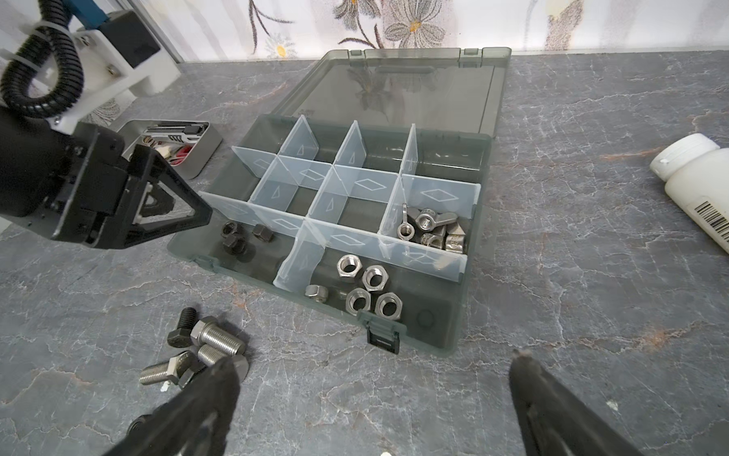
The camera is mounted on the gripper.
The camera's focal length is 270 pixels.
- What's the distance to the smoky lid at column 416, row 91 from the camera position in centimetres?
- The camera's distance to the smoky lid at column 416, row 91 comes out to 39.9 cm.
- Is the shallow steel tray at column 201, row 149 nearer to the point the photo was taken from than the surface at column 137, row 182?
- No.
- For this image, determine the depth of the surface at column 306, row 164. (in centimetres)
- From the lens, the surface at column 306, row 164 is about 30.3 cm away.
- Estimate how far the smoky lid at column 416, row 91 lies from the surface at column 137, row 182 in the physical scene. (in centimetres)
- Between the surface at column 137, row 182 and the smoky lid at column 416, row 91, the distance is 35.2 cm.
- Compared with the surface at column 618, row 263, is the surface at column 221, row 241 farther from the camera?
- Yes.
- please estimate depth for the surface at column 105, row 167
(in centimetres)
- Seen from the camera, the surface at column 105, row 167 lies at a depth of 17.2 cm.
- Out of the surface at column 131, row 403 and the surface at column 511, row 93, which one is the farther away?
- Of the pair the surface at column 131, row 403 and the surface at column 511, row 93, the one farther out is the surface at column 511, row 93.
